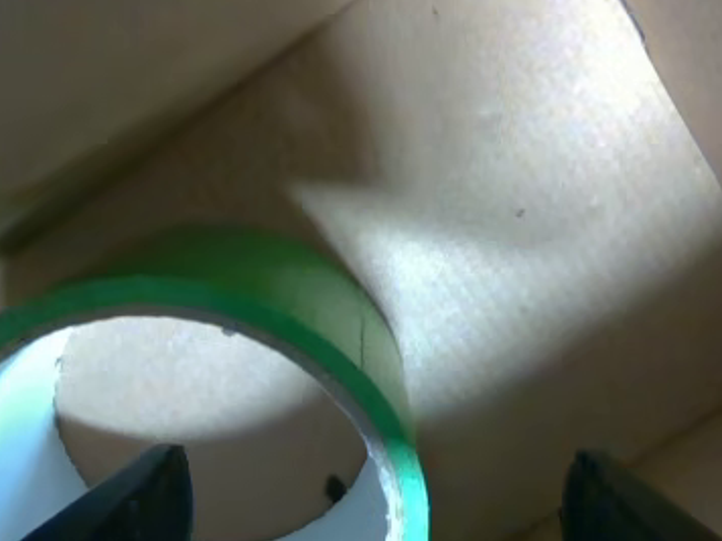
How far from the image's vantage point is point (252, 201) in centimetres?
14.6

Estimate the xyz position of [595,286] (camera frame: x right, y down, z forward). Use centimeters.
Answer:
(5.5, 0.4, 15.3)

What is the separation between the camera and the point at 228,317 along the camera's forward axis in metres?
0.097

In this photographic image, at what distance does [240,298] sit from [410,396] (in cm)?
7.2

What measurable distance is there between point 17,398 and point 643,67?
149mm

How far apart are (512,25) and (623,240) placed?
55 mm

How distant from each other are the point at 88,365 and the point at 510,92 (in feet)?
0.372

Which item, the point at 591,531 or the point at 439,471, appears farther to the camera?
the point at 439,471

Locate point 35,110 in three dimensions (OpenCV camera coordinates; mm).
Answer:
(-38, -19, 77)

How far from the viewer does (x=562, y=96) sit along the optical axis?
0.469ft

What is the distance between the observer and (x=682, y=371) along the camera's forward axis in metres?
0.159

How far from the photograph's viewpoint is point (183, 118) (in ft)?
0.444

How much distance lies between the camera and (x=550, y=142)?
145mm

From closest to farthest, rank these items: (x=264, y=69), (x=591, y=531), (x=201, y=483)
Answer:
(x=591, y=531) → (x=264, y=69) → (x=201, y=483)

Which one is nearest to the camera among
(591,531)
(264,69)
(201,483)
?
(591,531)

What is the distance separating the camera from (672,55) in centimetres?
13.4

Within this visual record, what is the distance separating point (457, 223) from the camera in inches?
5.85

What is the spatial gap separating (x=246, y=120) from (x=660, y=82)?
92 millimetres

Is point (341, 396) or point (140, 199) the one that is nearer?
point (341, 396)

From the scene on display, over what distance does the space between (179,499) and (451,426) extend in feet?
0.265

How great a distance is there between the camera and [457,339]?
0.155 metres

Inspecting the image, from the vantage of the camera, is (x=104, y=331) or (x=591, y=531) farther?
(x=104, y=331)

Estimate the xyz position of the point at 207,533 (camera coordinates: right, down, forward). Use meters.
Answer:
(-0.037, 0.065, 0.164)
